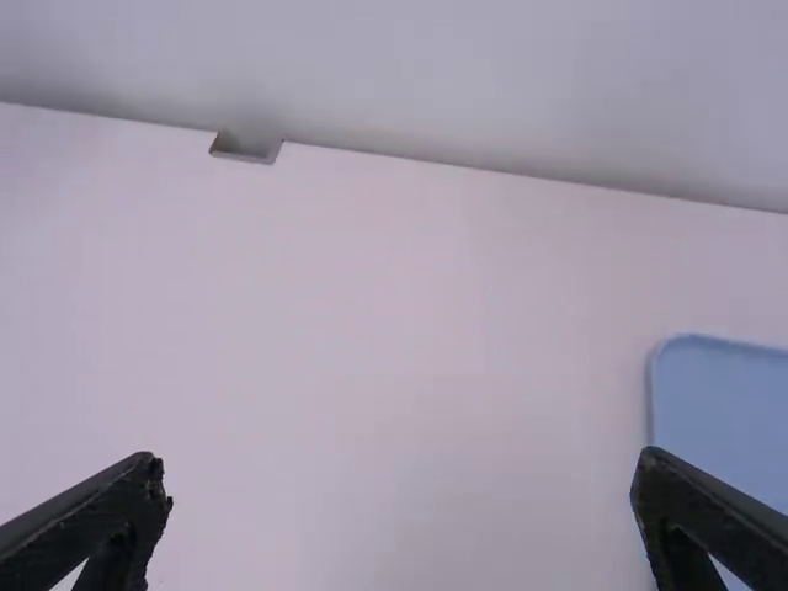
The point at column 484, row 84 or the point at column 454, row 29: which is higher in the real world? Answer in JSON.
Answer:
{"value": "point at column 454, row 29"}
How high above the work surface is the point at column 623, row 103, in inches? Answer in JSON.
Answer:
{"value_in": 2.7}
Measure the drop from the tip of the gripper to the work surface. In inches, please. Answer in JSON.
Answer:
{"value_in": 8.7}
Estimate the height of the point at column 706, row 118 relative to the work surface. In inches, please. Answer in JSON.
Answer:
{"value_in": 2.5}
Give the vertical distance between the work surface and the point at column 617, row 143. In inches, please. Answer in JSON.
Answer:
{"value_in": 1.2}
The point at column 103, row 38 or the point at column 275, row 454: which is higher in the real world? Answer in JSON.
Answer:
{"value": "point at column 103, row 38"}
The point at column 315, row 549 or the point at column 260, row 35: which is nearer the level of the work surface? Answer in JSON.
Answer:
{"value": "point at column 315, row 549"}
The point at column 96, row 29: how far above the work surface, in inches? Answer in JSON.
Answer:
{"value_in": 3.0}
